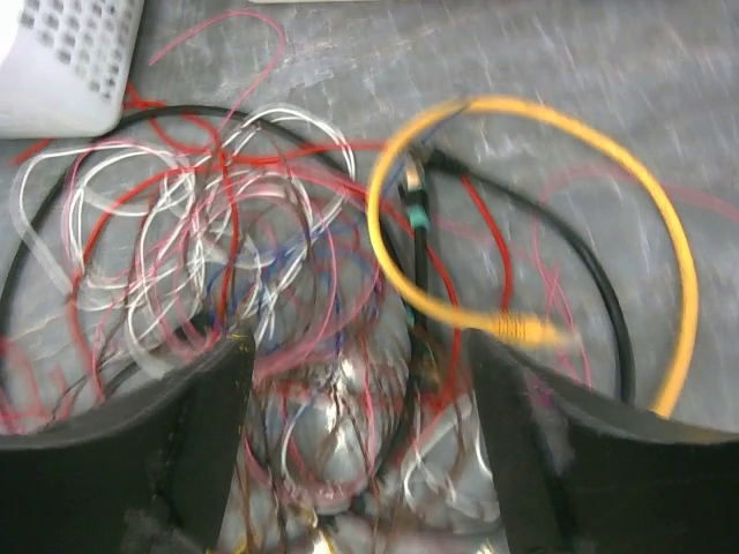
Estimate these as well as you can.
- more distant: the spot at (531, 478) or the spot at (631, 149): the spot at (631, 149)
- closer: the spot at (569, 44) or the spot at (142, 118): the spot at (569, 44)
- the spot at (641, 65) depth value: 24.3 centimetres
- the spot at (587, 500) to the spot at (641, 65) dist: 25.5 centimetres
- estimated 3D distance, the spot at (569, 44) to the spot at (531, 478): 25.0 centimetres
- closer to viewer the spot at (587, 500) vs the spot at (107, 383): the spot at (587, 500)
